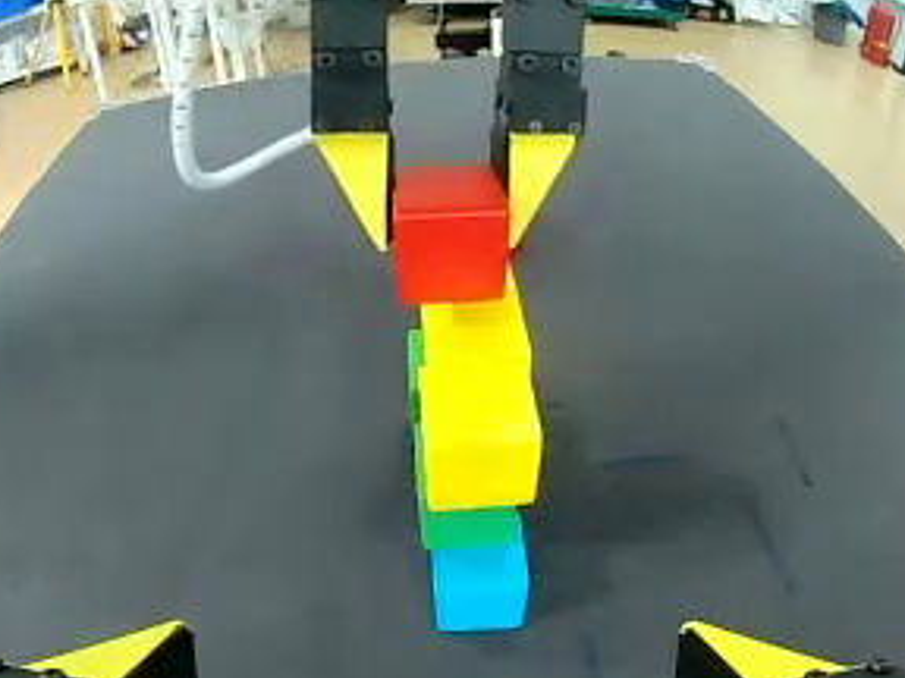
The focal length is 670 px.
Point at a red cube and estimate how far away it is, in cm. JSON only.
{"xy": [450, 211], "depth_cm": 17.3}
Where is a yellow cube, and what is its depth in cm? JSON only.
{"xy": [479, 409], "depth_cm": 17.4}
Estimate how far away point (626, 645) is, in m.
0.214
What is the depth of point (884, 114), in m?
2.560
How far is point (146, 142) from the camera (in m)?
0.519
